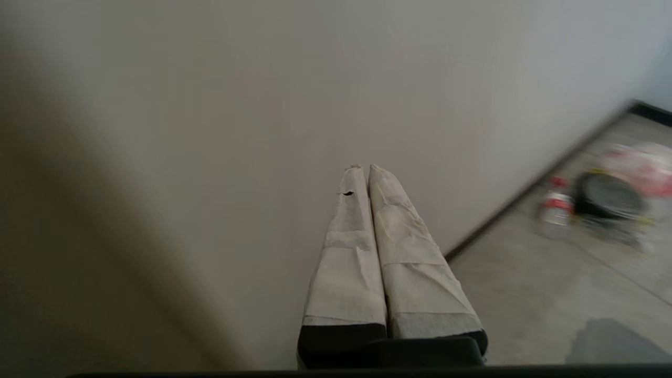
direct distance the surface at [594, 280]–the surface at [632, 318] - 10 cm
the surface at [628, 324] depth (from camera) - 75 cm
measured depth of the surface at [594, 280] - 83 cm
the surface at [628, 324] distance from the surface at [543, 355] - 22 cm
